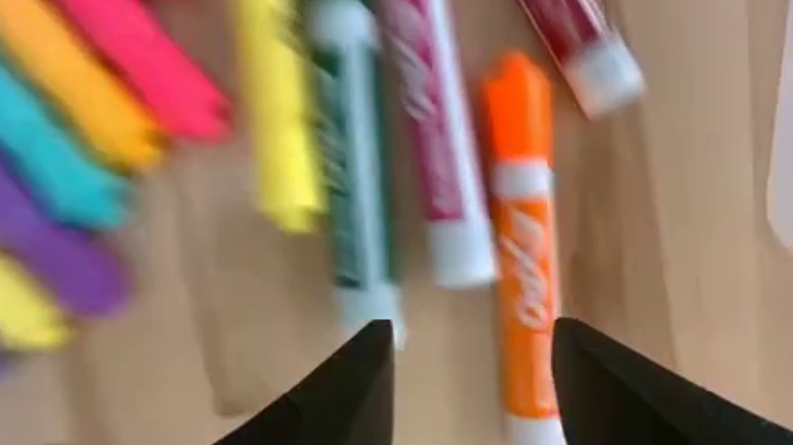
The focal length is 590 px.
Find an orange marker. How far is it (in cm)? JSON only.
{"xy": [517, 90], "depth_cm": 15.5}
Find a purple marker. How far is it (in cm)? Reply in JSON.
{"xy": [60, 253], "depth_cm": 14.9}
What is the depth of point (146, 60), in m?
0.143
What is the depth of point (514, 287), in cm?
16.3
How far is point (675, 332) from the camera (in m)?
0.182
